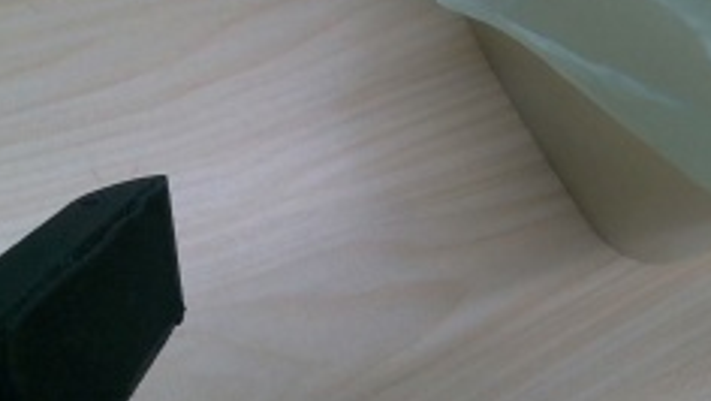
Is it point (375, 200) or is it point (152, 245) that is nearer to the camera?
point (152, 245)

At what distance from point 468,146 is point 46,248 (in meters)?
0.185

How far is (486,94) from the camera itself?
254mm

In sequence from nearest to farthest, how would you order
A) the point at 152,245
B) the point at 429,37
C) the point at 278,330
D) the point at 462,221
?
the point at 152,245, the point at 278,330, the point at 462,221, the point at 429,37

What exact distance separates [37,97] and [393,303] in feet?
0.470

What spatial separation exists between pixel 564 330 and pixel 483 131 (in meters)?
0.079

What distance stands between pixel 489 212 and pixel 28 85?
169 mm

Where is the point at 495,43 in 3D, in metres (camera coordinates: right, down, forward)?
(0.055, -0.061, 0.250)

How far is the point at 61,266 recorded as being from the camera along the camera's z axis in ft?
0.240

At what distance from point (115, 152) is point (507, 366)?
14.9 centimetres

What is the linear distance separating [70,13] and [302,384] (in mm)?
165

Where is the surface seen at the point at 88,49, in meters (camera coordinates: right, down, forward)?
(-0.098, -0.056, 0.249)

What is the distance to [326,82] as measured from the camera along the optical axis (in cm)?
25.0

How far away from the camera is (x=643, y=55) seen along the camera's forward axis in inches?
5.74

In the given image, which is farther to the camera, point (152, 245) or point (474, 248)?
point (474, 248)

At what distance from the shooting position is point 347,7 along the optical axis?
268mm

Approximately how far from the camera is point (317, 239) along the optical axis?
0.727 feet

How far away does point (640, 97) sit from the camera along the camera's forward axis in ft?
0.491

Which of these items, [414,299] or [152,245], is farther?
[414,299]

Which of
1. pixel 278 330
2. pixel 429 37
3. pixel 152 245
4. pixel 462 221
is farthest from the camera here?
pixel 429 37

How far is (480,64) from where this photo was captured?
0.853 ft

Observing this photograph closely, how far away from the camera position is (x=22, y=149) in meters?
0.229

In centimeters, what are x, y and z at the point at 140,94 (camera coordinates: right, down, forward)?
(-7.7, -3.8, 24.1)
